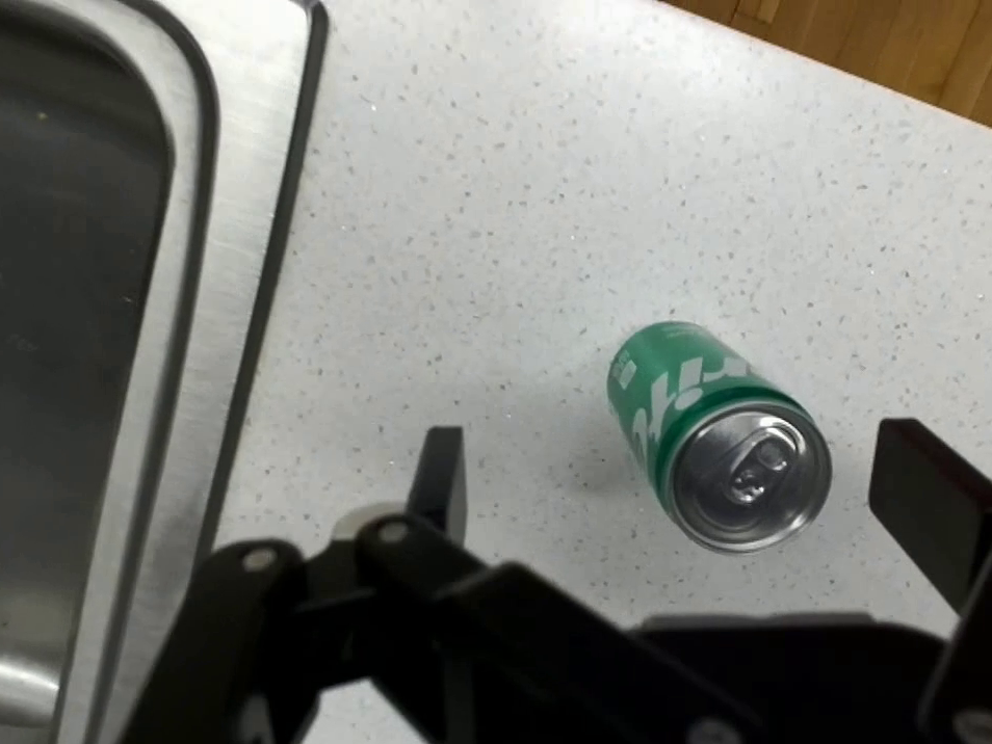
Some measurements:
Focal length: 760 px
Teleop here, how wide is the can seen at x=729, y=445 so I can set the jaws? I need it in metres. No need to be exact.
Approx. 0.05 m.
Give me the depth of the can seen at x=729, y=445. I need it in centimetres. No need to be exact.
Approx. 24 cm.
